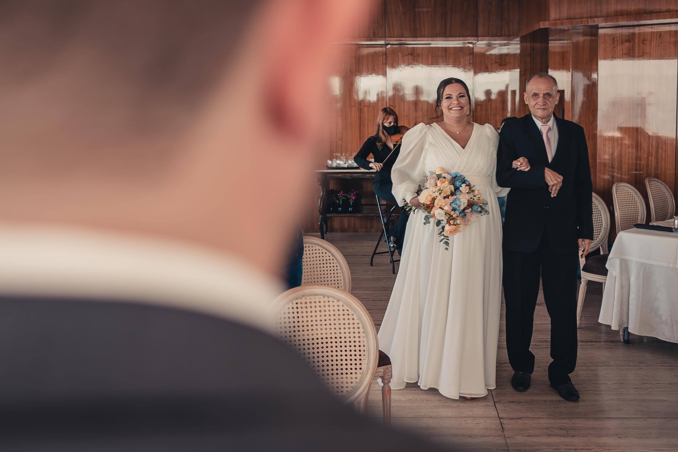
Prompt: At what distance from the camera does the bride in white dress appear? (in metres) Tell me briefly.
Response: Looks like 4.70m.

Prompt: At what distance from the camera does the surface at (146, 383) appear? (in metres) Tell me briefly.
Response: Looks like 1.98m.

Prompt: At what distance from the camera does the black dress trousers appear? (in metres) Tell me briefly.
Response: Looks like 4.73m.

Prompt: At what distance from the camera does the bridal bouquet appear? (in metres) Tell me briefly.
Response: Looks like 4.52m.

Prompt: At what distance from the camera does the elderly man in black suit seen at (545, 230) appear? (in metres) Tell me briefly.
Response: Looks like 4.68m.

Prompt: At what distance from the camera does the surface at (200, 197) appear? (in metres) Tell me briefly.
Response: Looks like 1.98m.

